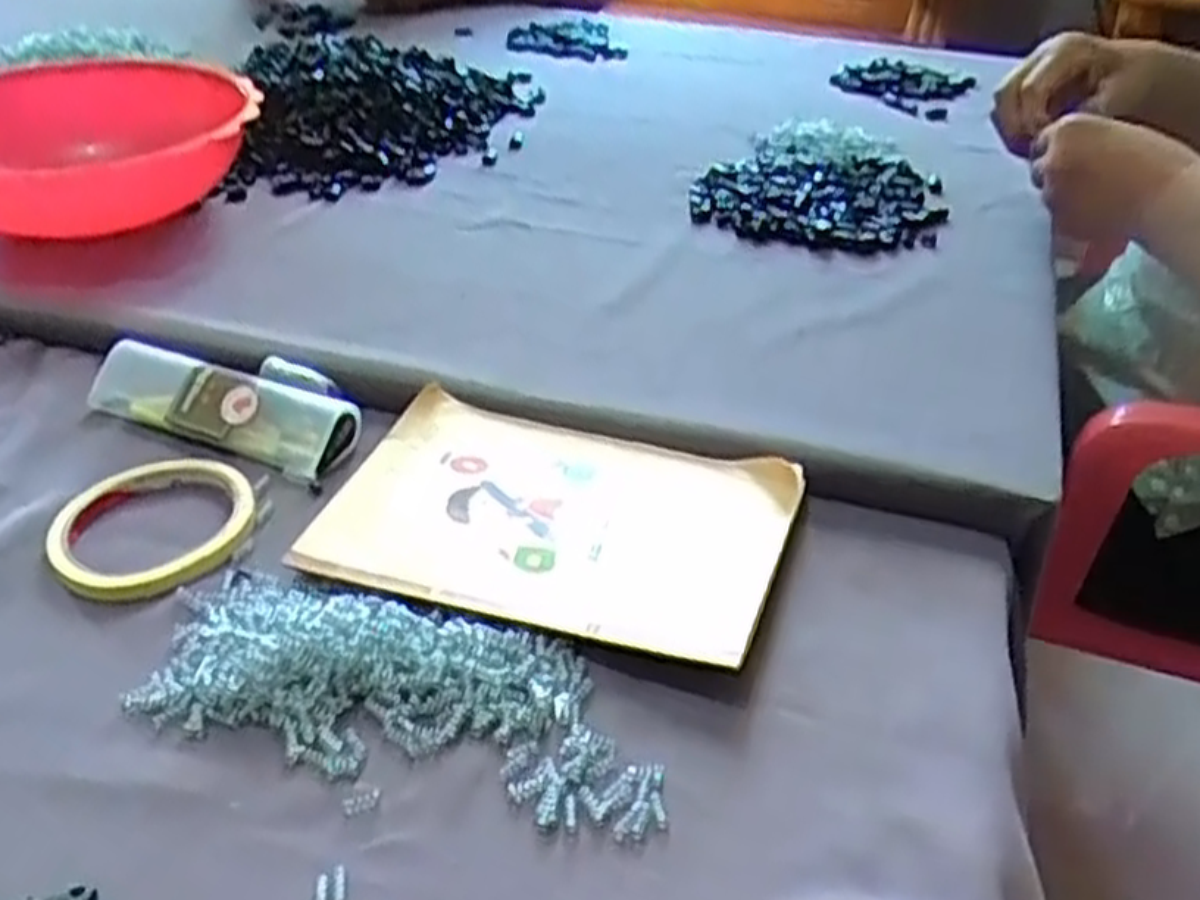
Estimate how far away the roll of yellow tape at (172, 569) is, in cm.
51.9
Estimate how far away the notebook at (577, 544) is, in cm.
51.6
